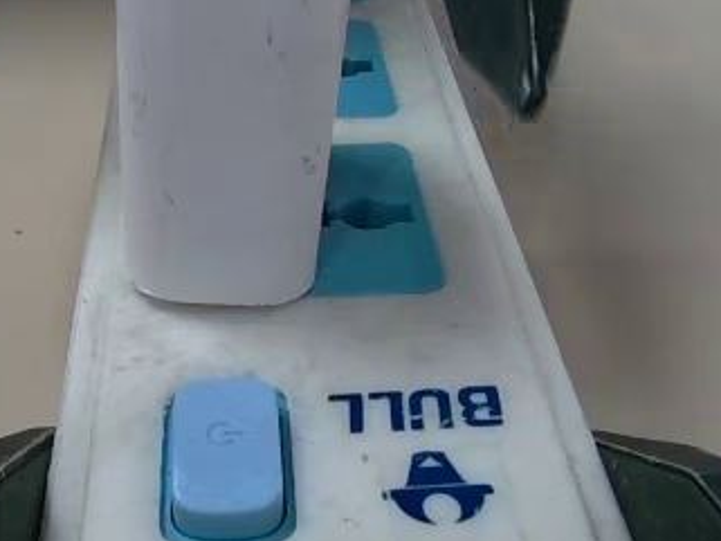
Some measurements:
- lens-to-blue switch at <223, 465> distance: 82 mm
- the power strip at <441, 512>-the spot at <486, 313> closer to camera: the power strip at <441, 512>
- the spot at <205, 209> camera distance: 96 mm
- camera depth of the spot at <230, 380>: 91 mm
